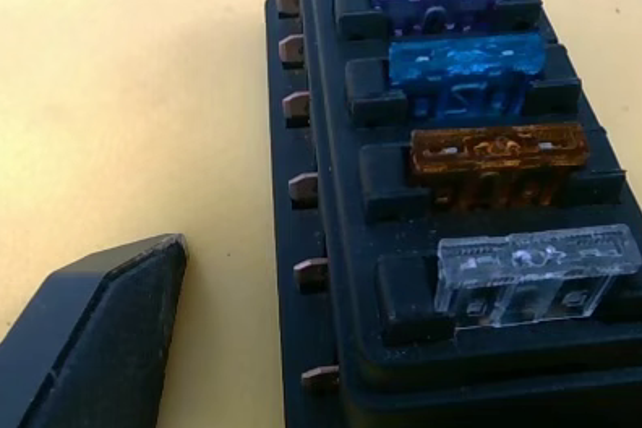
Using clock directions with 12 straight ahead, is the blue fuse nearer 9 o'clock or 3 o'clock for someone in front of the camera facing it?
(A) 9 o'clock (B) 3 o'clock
A
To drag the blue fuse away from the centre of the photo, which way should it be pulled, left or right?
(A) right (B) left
A
